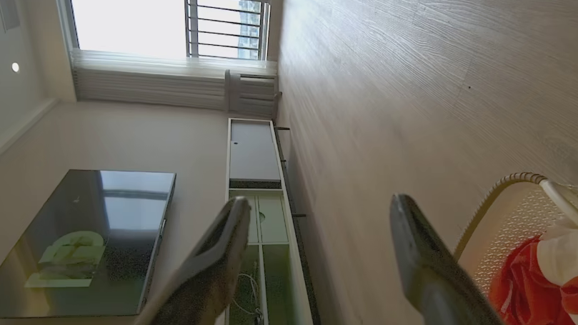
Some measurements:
> what depth is the dark screen at pixel (73, 242) at
roughly 7.0ft
> What distance is the surface at (524, 275) from the camera at?
roughly 1.5ft
> The surface at (97, 53) — depth?
roughly 13.3ft
> Which of these two is further from the camera: the clothing at pixel (575, 313), the low TV cabinet at pixel (260, 236)?
the low TV cabinet
> what's the gap in depth from the surface at (538, 60) to the surface at (384, 22)
roughly 1.9ft
> Find which of the surface at (344, 80) and the surface at (376, 72) lies farther from the camera.
the surface at (344, 80)
